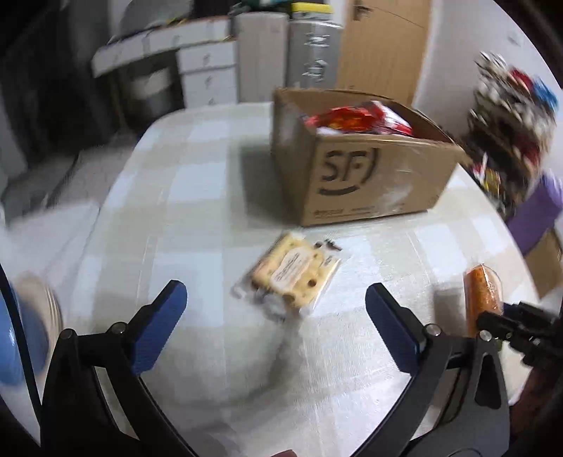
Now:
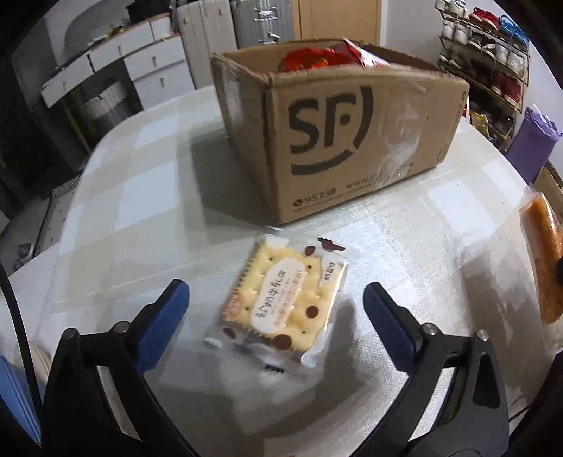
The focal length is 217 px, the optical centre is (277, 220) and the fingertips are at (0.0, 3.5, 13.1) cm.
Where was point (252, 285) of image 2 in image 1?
[276, 258]
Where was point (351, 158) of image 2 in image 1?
[357, 191]
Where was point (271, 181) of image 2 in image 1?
[304, 194]
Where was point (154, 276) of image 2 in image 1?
[199, 242]
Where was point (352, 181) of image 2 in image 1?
[355, 207]
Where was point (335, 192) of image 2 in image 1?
[342, 212]
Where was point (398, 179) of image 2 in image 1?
[391, 213]
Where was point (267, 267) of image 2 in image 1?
[288, 249]
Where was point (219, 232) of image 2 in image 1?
[255, 221]
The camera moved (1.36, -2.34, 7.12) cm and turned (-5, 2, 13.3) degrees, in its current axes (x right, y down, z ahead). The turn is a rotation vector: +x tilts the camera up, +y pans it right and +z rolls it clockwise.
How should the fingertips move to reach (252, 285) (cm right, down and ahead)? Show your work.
Same point in image 1: (276, 258)
Lens distortion: small
Corrected for the turn = (276, 258) rotated by (5, -2, -13.3) degrees = (275, 239)
Shift in y = 239 - 285 = -46 px
Pixels from centre = 239 - 220 = 19 px
Depth = (focal length * move down - pixels from centre * move ahead) / shift = (217 * (-2.34) - 19 * 7.12) / (-46) = (-507.78 - 135.28) / (-46) = -643.06 / (-46) = 14.0 cm
Right of the camera = (x - centre x) * depth / focal length = (252 - 277) * 14.0 / 217 = -1.6 cm
Down from the camera = (y - centre y) * depth / focal length = (285 - 220) * 14.0 / 217 = 4.2 cm
From the fingertips = (right, down, depth) - fingertips = (-1.6, 4.2, 14.0) - (0.0, 3.5, 13.1) = (-1.6, 0.7, 0.9) cm
Would closing now pinch that exact spot? maybe
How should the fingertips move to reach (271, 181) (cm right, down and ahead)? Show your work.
Same point in image 1: (304, 194)
Lens distortion: small
Corrected for the turn = (304, 194) rotated by (5, -2, -13.3) degrees = (288, 170)
Shift in x = 288 - 271 = 17 px
Pixels from centre = 288 - 277 = 11 px
Depth = (focal length * move right - pixels from centre * move ahead) / shift = (217 * 1.36 - 11 * 7.12) / 17 = (295.12 - 78.32) / 17 = 216.8 / 17 = 12.8 cm
Right of the camera = (x - centre x) * depth / focal length = (271 - 277) * 12.8 / 217 = -0.4 cm
Down from the camera = (y - centre y) * depth / focal length = (181 - 220) * 12.8 / 217 = -2.3 cm
From the fingertips = (right, down, depth) - fingertips = (-0.4, -2.3, 12.8) - (0.0, 3.5, 13.1) = (-0.4, -5.8, -0.3) cm
Would closing now pinch that exact spot? no
